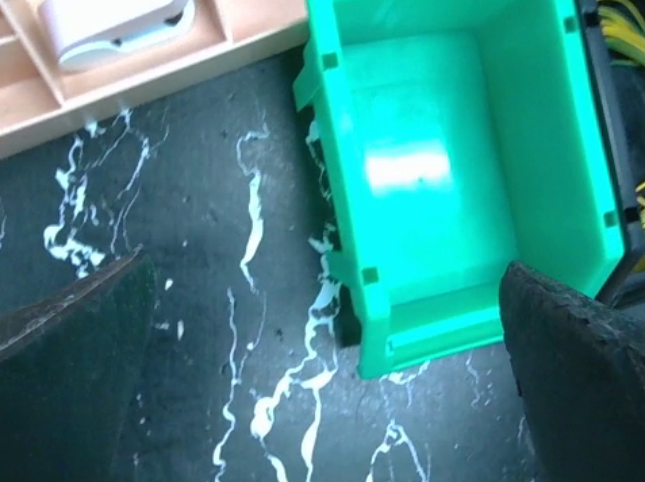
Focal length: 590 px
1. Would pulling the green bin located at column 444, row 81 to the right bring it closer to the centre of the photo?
No
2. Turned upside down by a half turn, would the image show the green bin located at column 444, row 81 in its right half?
No
